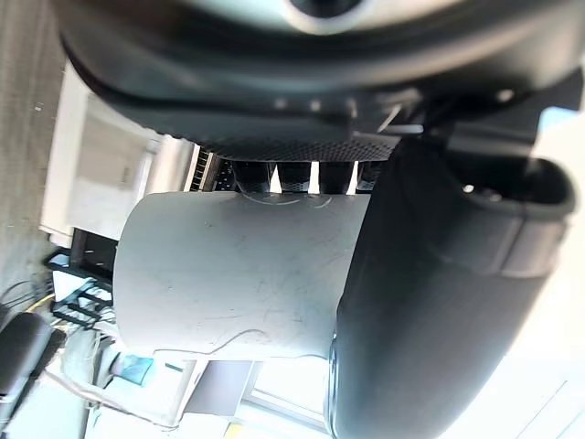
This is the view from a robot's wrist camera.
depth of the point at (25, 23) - 66.6 cm
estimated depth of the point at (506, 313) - 4.3 cm
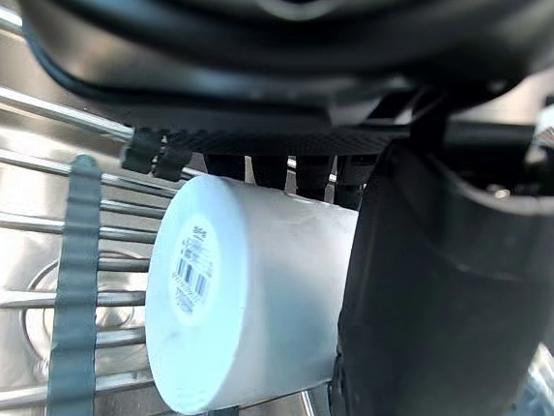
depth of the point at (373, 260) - 5.4 cm
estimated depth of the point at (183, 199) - 10.6 cm
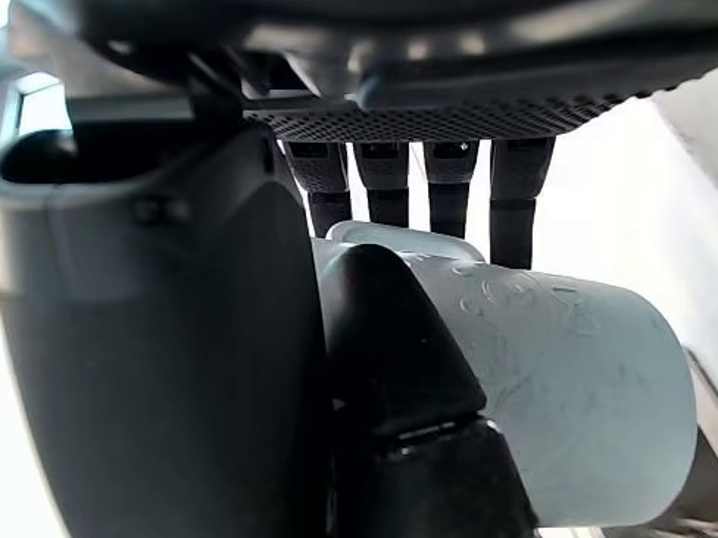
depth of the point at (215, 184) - 4.6 cm
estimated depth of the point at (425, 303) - 6.7 cm
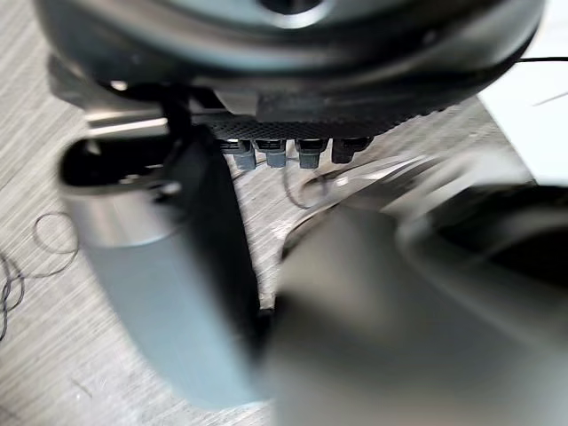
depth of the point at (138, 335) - 5.8 cm
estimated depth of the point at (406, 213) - 7.4 cm
